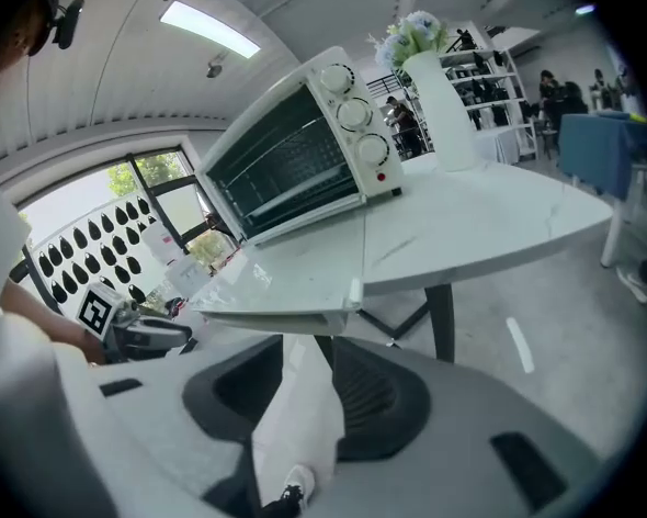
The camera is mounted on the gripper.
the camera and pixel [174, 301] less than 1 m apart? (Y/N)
N
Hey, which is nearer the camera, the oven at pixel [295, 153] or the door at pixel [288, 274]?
Weighing the oven at pixel [295, 153] against the door at pixel [288, 274] for camera distance, the nearer is the door.
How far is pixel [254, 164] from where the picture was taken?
Measured from the camera, pixel [254, 164] is 31.6 cm away.
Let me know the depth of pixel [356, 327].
The camera is separated from pixel [356, 327] by 96.9 cm.
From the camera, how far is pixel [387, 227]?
Along the camera's viewing axis, pixel [387, 227] is 18.9 cm out.
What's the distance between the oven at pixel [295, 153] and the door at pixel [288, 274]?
The oven at pixel [295, 153] and the door at pixel [288, 274] sit about 24.3 cm from each other.
